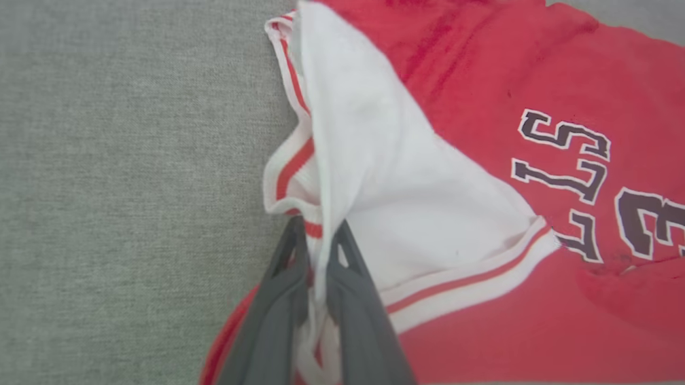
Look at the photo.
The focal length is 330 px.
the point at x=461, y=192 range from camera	14.1 cm.
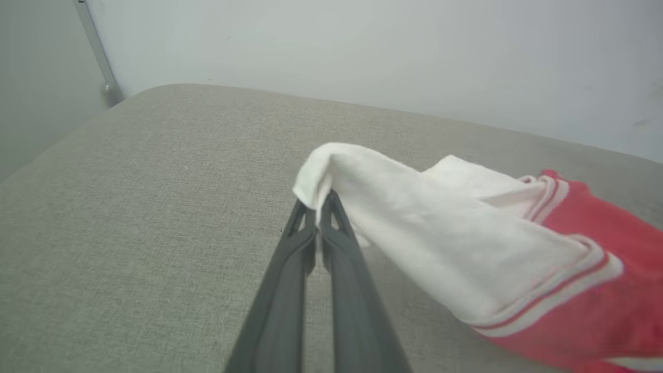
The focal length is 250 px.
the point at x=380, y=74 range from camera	61.0 cm.
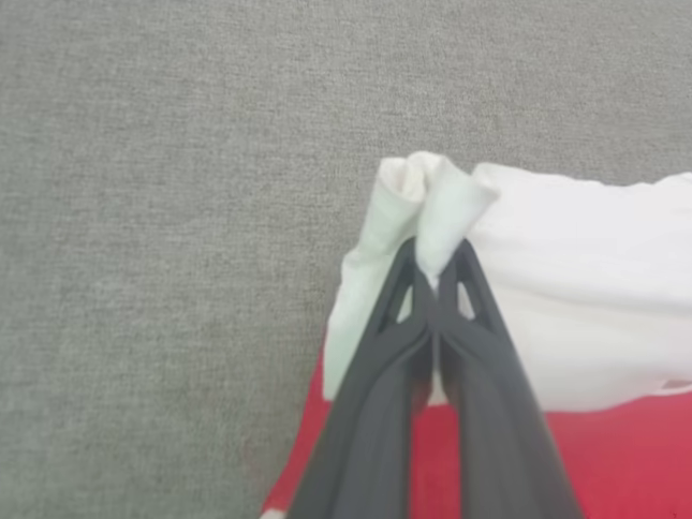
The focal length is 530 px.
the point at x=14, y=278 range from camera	19.1 cm.
